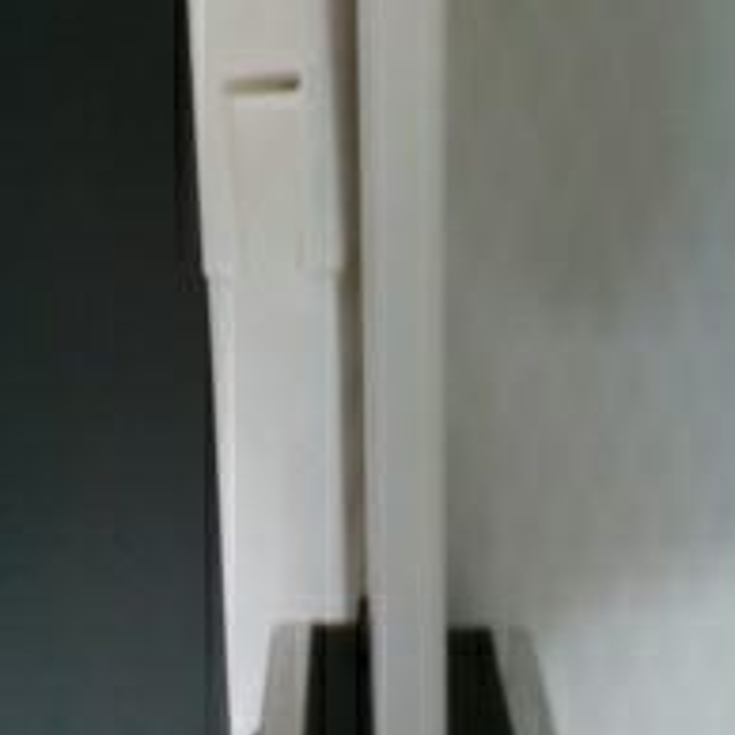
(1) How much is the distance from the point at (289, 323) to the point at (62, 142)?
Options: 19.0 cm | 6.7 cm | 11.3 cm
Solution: 6.7 cm
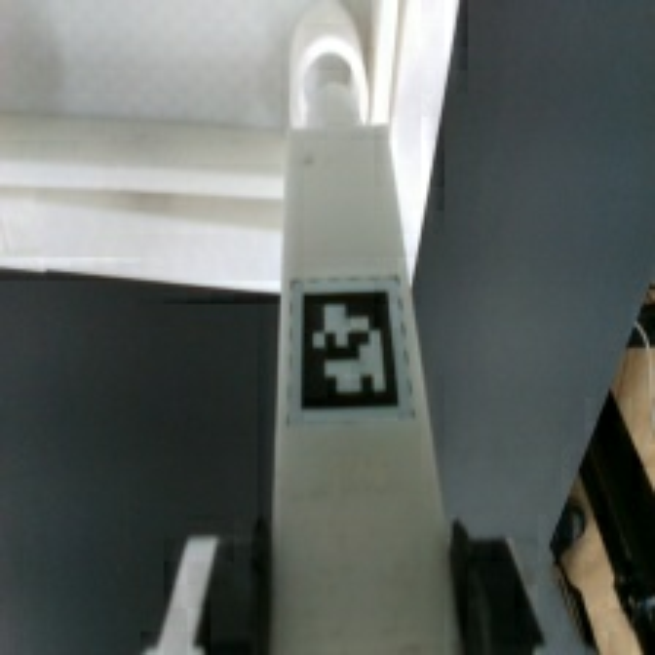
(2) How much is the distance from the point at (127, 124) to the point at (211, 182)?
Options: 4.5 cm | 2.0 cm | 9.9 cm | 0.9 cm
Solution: 4.5 cm
